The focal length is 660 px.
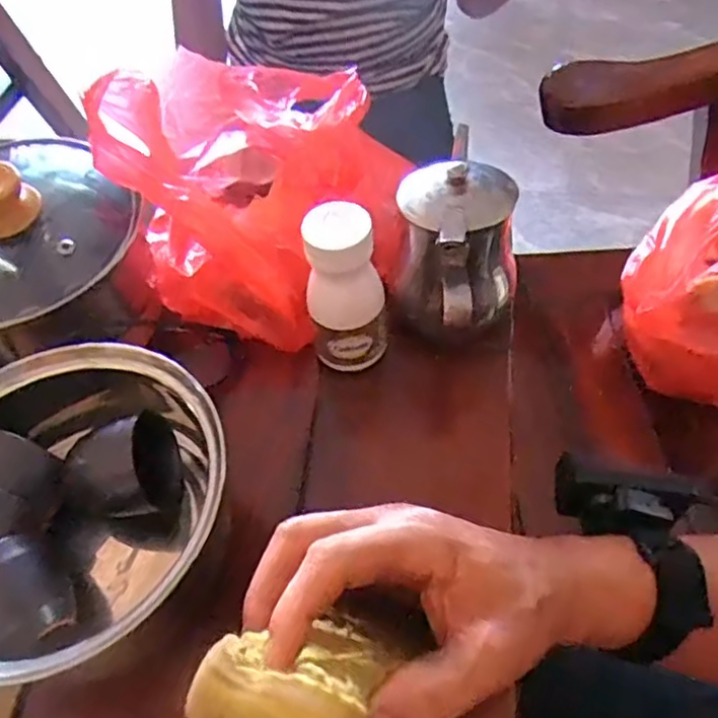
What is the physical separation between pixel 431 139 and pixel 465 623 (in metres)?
0.939

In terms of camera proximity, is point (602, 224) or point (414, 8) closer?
point (414, 8)

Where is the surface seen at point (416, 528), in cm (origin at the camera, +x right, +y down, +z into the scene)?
(2.4, 7.2, 27.7)

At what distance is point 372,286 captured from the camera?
1.343 feet

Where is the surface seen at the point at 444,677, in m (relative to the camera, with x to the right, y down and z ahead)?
(0.033, 0.123, 0.253)

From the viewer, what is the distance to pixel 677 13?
5.145ft

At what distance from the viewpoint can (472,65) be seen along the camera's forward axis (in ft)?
5.169

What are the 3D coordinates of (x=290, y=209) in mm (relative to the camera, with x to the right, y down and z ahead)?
(-46, -102, 445)

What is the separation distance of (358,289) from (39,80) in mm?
1058

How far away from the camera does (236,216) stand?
434mm

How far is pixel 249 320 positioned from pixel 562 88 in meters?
0.456

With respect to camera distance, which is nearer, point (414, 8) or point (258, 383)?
point (258, 383)

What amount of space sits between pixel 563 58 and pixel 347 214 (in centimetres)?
150.6

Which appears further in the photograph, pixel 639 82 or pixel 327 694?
pixel 639 82

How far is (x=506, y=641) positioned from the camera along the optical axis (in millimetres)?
268

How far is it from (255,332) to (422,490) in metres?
0.181

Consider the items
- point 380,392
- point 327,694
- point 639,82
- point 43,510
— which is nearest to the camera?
point 327,694

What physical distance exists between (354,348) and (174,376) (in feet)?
0.414

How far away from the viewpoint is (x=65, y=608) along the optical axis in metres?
0.302

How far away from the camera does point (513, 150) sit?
1437mm

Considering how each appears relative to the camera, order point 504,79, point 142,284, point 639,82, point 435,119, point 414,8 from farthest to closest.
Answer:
point 504,79 > point 435,119 > point 414,8 > point 639,82 > point 142,284

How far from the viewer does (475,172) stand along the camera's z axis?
1.295 ft

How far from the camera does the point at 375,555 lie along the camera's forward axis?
265mm
